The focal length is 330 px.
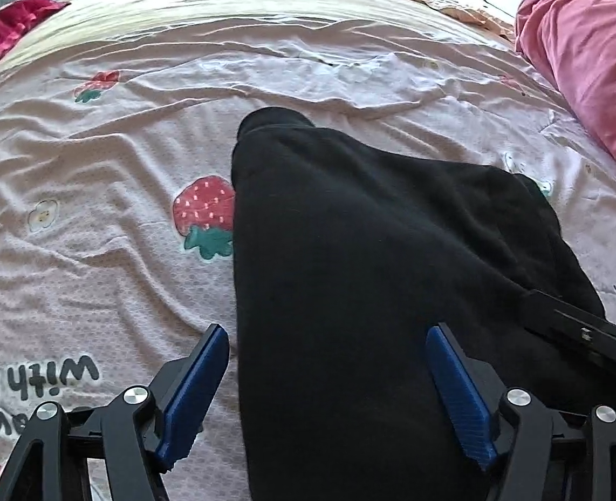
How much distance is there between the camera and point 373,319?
11.4 cm

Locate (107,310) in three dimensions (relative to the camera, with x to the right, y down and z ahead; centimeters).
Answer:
(-12.1, 3.6, 17.1)

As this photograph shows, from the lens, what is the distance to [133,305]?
17.4 cm

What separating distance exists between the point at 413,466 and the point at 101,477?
147 millimetres

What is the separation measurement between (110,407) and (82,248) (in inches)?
6.73

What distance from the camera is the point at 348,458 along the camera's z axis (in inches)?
3.49

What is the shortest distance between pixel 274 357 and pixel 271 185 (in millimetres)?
89

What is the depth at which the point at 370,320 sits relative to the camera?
0.114 metres

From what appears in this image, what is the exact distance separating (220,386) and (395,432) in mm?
95

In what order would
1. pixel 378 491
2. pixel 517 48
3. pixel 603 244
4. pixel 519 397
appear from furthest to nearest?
pixel 517 48
pixel 603 244
pixel 378 491
pixel 519 397

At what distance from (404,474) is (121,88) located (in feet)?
1.349

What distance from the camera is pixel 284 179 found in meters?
0.166

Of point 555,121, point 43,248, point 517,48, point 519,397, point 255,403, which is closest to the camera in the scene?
point 519,397

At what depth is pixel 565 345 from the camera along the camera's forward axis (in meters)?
0.112

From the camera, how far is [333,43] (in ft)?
1.289

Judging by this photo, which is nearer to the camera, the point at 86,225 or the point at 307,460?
the point at 307,460

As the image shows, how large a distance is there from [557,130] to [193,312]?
19.90 inches

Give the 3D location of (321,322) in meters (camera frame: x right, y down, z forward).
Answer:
(0.005, 0.025, 0.112)

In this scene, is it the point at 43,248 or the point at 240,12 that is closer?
the point at 43,248

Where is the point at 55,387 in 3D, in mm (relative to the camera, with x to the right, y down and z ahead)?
(-144, 77, 135)

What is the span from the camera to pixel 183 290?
0.603 ft

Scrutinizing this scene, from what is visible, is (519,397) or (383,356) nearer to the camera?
(519,397)

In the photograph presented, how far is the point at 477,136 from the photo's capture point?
29.1 cm
